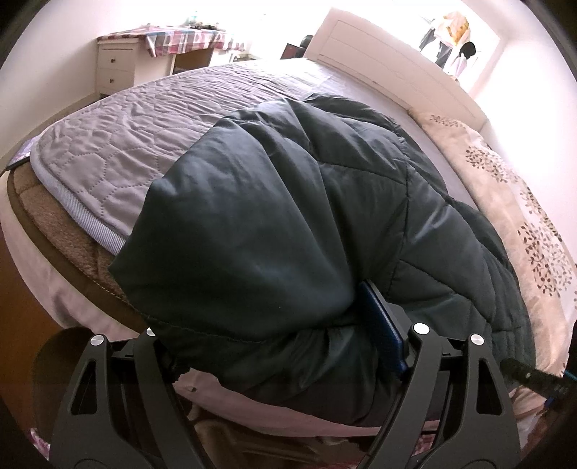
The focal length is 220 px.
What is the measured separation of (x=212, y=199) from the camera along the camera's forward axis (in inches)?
2.81

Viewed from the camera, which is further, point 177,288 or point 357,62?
point 357,62

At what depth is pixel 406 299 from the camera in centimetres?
11.9

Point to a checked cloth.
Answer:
[163, 43]

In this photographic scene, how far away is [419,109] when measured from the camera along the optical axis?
1472mm

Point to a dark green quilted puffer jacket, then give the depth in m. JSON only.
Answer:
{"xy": [289, 217], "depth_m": 0.089}

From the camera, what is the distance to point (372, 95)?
1.145 meters

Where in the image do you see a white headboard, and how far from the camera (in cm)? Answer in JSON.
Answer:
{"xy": [379, 61], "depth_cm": 131.0}

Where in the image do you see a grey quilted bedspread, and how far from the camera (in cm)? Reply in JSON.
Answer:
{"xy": [126, 144], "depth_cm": 16.5}

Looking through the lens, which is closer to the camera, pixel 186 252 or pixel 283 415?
pixel 186 252

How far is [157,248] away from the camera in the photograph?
2.48 inches

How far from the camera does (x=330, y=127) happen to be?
0.455 feet

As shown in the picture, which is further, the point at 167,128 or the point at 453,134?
the point at 453,134

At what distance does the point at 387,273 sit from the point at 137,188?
0.628ft

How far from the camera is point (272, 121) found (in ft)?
0.405

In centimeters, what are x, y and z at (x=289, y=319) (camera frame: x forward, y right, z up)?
(7.7, 0.1, -3.3)

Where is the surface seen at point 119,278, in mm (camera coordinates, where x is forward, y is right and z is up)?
(62, -61, -17)

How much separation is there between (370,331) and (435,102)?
2172mm

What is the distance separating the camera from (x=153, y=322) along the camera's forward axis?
6.4 centimetres

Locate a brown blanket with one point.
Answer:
(47, 224)

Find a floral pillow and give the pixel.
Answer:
(505, 188)

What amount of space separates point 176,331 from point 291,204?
6.7 centimetres

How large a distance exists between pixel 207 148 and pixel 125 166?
129 millimetres
